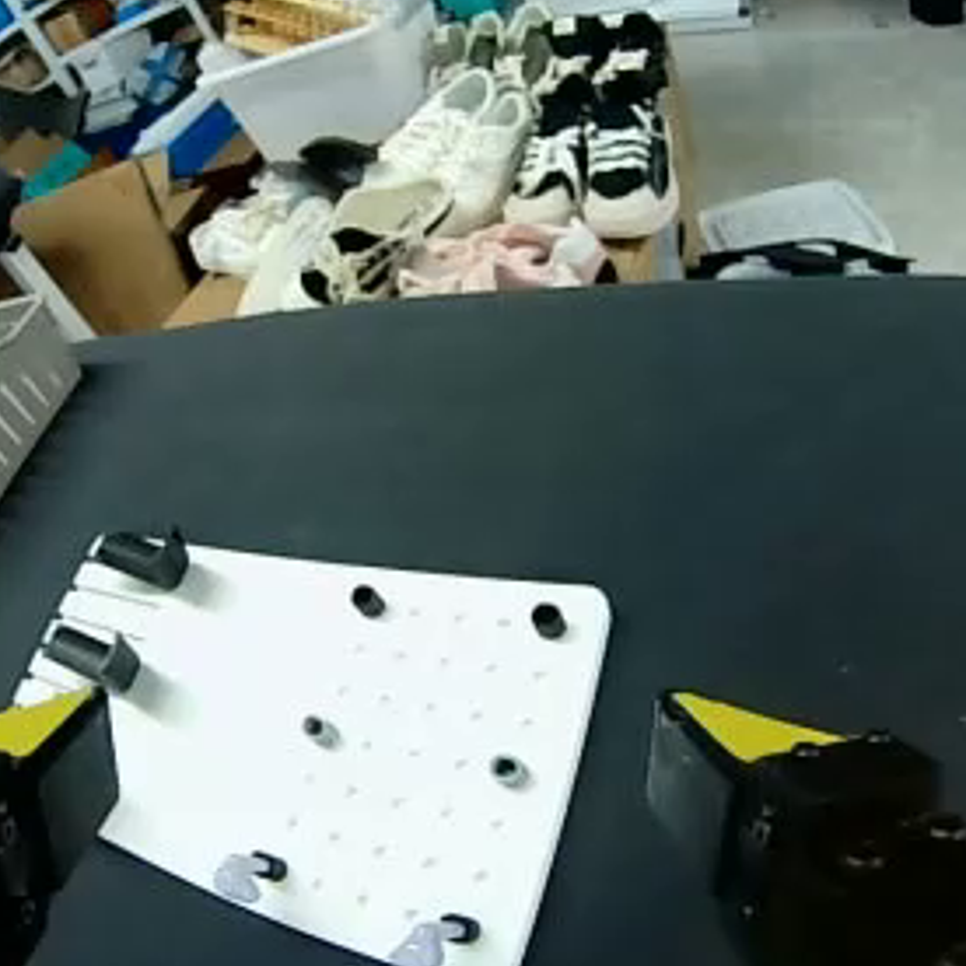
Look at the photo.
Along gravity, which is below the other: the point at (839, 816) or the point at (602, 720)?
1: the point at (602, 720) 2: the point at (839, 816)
1
